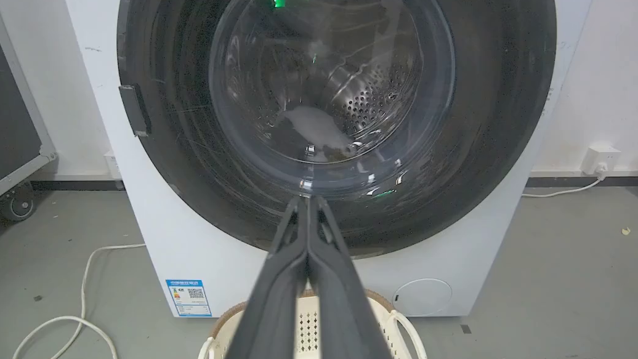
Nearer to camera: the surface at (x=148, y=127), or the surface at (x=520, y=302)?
the surface at (x=148, y=127)
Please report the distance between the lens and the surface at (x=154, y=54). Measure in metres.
0.332 meters
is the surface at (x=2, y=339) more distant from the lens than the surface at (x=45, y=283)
no
